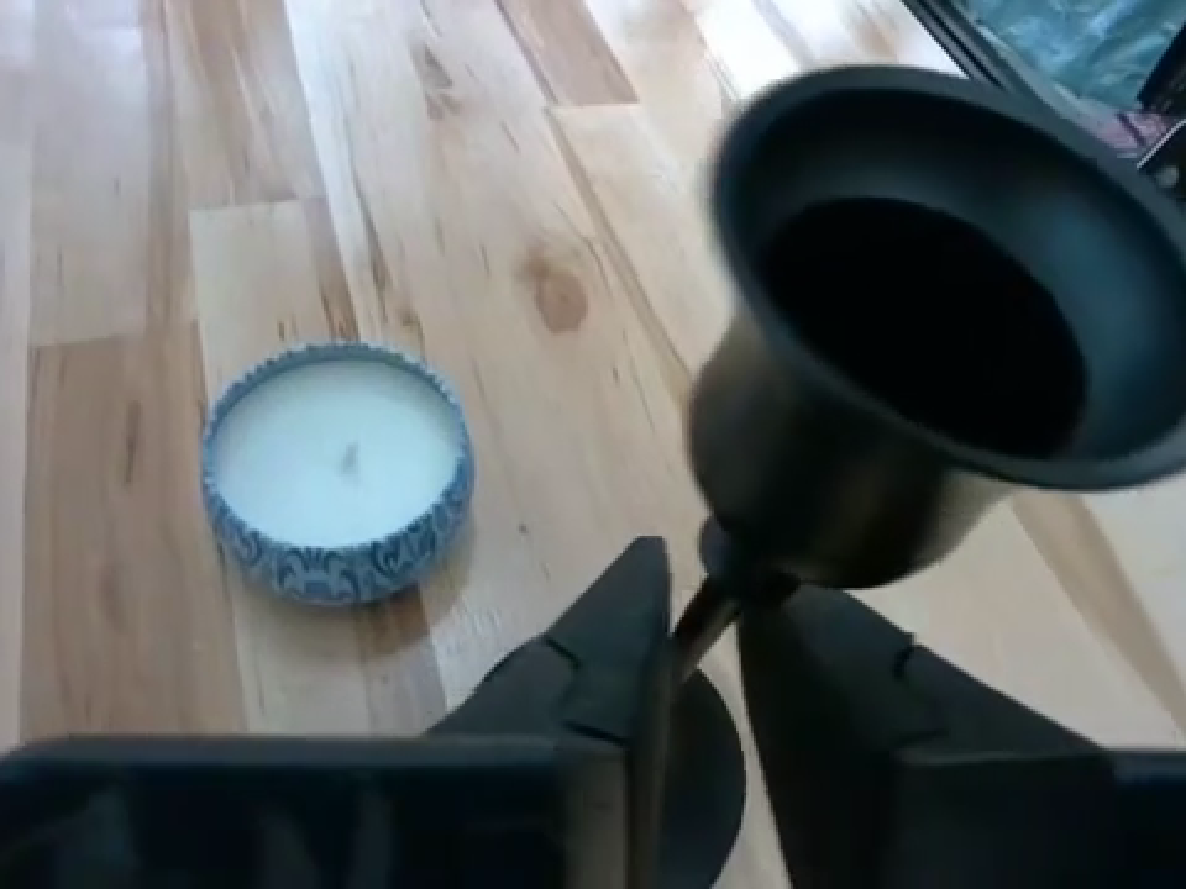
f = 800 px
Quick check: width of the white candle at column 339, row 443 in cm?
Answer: 5.6 cm
